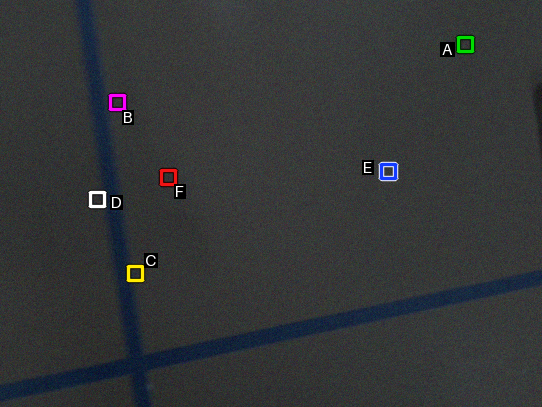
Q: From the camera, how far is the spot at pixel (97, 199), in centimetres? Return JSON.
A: {"answer_cm": 26}
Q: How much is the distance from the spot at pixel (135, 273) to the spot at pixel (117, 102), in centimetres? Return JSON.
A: {"answer_cm": 11}
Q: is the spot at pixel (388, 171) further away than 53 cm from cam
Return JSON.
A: {"answer": false}
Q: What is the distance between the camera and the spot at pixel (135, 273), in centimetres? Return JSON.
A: {"answer_cm": 26}
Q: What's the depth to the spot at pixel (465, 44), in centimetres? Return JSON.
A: {"answer_cm": 29}
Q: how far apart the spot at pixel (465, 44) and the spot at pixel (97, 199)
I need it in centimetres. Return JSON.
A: {"answer_cm": 26}
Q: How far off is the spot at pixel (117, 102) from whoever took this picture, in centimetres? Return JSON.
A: {"answer_cm": 27}
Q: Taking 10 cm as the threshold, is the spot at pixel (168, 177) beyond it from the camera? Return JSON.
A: {"answer": true}
